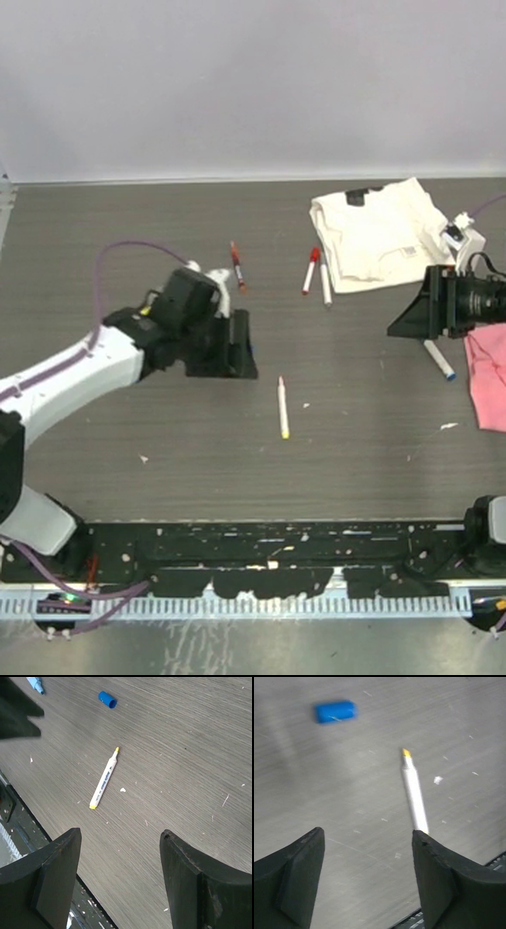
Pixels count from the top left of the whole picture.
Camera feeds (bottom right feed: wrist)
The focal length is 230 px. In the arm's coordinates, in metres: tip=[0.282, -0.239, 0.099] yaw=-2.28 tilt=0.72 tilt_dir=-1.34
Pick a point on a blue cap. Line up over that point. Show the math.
Blue cap: at (335, 711)
Spot straight below the gripper: (329, 799)
Gap right in the image ≈ 0.005 m
Gap up in the image ≈ 0.078 m
Image right, in the arm's axes = (cos(yaw), sin(yaw)) = (cos(-2.28), sin(-2.28)) = (-0.651, -0.759)
Image up, in the arm's axes = (-sin(yaw), cos(yaw)) = (0.759, -0.651)
Move = gap right × image right + gap up × image up = 0.005 × (-0.651, -0.759) + 0.078 × (0.759, -0.651) = (0.056, -0.055) m
Target = tip + move = (0.282, -0.239) + (0.056, -0.055) = (0.338, -0.294) m
Length of the move = √(0.056² + (-0.055)²) = 0.078 m
Lined up before moving (within 0.02 m)? 0.078 ≥ 0.02, so no
